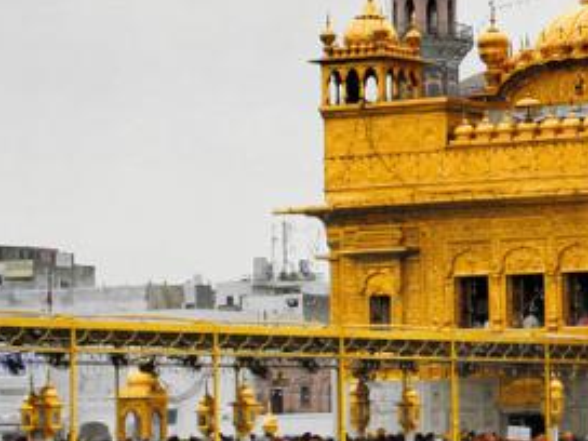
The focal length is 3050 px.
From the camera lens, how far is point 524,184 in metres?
54.9

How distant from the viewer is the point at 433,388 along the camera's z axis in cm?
5647

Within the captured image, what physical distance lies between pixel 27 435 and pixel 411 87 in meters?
18.7

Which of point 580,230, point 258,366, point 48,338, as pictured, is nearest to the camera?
point 48,338

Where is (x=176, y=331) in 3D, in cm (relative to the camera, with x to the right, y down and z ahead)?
(-154, 146, 3988)

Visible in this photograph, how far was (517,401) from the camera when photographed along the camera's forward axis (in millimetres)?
54887

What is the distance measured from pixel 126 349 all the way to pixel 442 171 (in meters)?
16.7

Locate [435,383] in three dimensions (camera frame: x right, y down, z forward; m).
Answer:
(2.62, 3.02, 56.41)

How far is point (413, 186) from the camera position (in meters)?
56.1

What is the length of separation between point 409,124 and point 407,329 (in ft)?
36.8

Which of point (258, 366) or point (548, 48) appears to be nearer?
point (258, 366)

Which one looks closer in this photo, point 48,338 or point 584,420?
point 48,338

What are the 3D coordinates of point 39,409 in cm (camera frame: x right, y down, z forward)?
(-309, 230, 3708)

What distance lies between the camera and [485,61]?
59936 mm

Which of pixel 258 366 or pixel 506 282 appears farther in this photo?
pixel 506 282

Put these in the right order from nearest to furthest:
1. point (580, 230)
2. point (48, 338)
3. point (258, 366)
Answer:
point (48, 338) → point (258, 366) → point (580, 230)

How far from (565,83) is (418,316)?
5.24 meters

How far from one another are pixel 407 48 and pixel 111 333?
19.9 meters

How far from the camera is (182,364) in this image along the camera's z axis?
149 feet

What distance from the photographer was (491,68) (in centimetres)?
5937

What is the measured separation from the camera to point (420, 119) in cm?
5625

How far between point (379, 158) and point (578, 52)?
424 cm

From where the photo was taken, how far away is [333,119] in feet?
189
